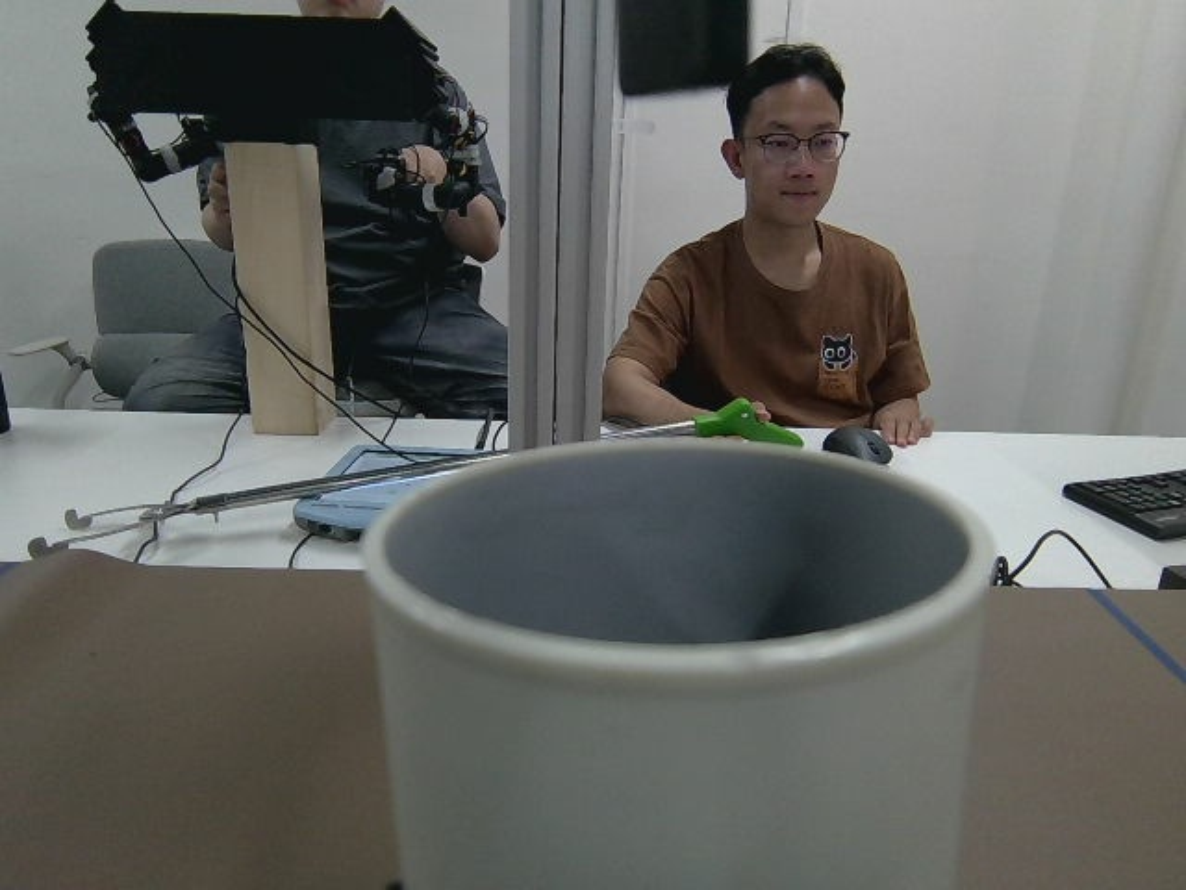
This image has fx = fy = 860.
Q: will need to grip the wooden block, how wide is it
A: 0.106 m.
